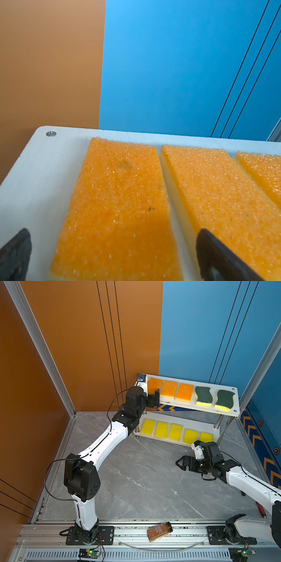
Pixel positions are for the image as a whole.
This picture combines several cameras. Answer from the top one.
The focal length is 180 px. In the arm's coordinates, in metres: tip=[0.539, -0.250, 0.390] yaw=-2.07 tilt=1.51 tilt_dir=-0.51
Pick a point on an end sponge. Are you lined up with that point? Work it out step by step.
End sponge: pixel (114, 202)
Where the gripper would land, going straight down: (112, 245)
Error right in the image ≈ 0.002 m
Error up in the image ≈ 0.026 m
Image right, in the arm's axes = (cos(yaw), sin(yaw)) = (cos(-2.07), sin(-2.07)) = (-0.479, -0.878)
Image up, in the arm's axes = (-sin(yaw), cos(yaw)) = (0.878, -0.479)
Move = error right × image right + error up × image up = 0.002 × (-0.479, -0.878) + 0.026 × (0.878, -0.479) = (0.022, -0.014) m
Goal = tip + move = (0.539, -0.250) + (0.022, -0.014) = (0.561, -0.264) m
Length of the move = √(0.022² + (-0.014)²) = 0.026 m
Lined up (within 0.02 m)? 0.026 ≥ 0.02, so no
